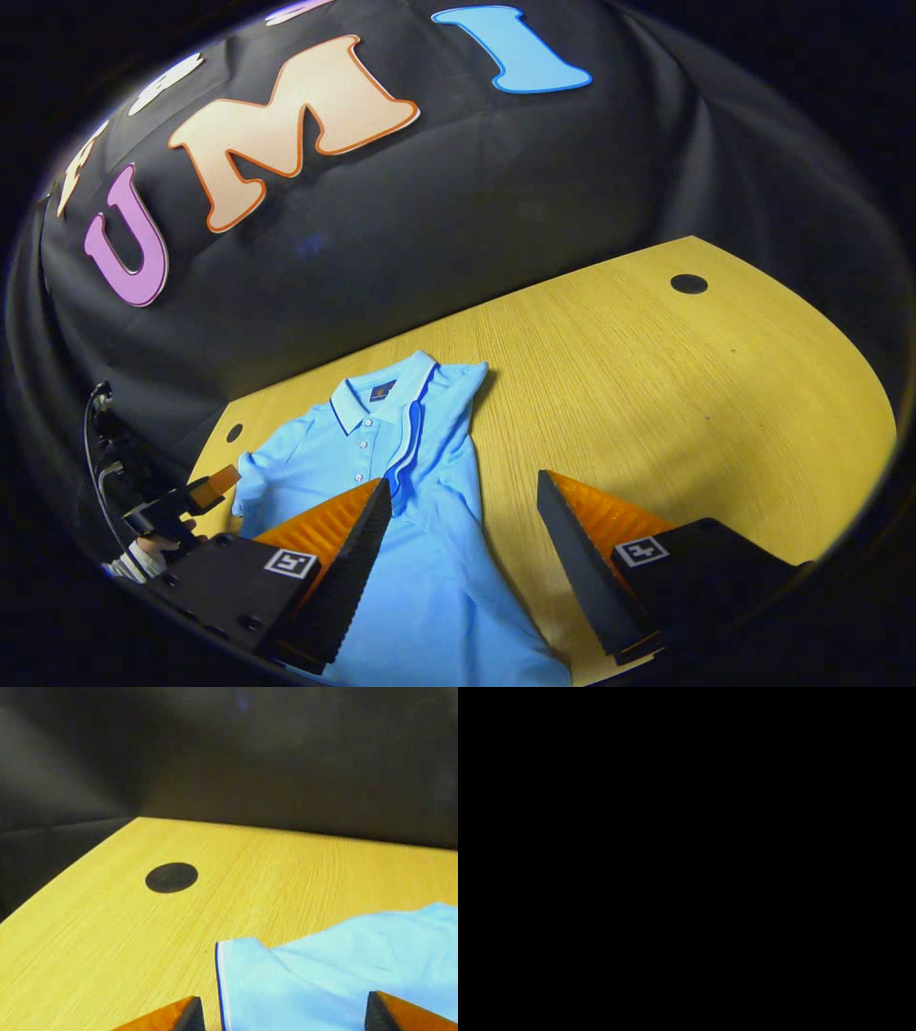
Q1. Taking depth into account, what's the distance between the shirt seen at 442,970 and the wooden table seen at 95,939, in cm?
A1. About 26.0cm

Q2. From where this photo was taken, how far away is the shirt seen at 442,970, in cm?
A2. About 17.5cm

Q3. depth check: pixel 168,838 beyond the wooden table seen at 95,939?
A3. Yep

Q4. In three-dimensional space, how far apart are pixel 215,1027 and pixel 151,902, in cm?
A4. About 14.3cm

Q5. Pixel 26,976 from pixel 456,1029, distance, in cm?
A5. About 27.4cm

